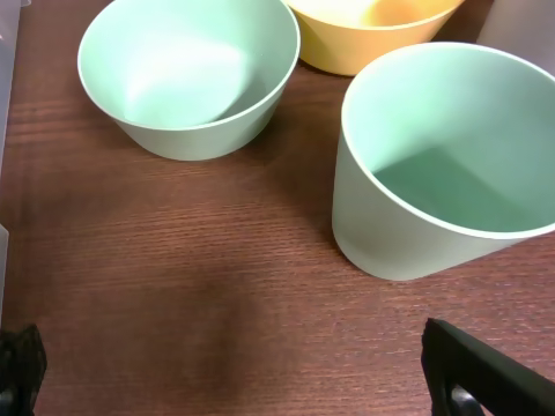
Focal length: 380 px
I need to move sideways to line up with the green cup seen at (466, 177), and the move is 108mm to the right.
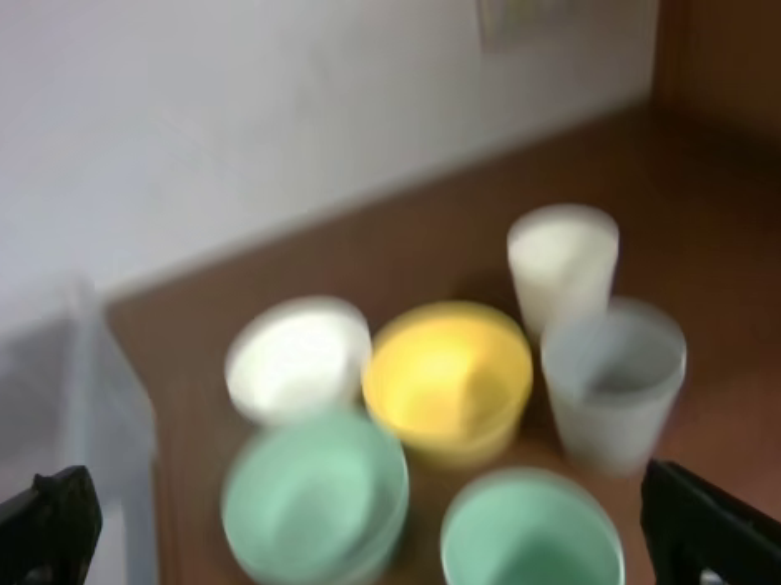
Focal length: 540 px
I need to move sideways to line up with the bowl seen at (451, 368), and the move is 74mm to the right.
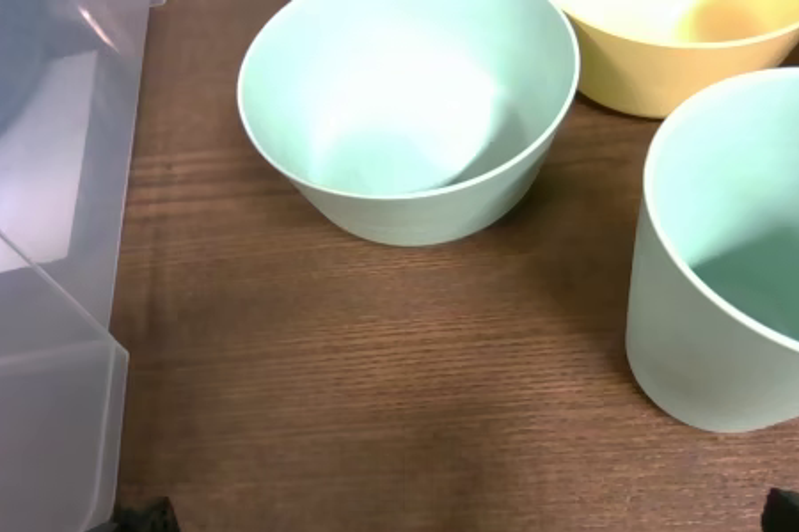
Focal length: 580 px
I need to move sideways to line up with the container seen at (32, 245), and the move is 145mm to the left.
